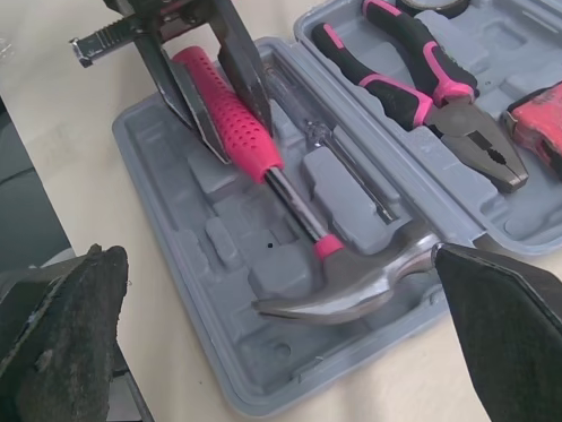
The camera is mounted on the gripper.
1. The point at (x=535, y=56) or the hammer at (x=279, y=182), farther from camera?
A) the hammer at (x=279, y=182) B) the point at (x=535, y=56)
B) the point at (x=535, y=56)
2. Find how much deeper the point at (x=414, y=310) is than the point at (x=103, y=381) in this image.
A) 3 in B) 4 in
B) 4 in
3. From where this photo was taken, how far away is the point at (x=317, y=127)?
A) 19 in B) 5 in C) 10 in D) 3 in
C) 10 in
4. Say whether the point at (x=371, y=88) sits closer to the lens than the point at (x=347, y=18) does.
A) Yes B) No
A) Yes
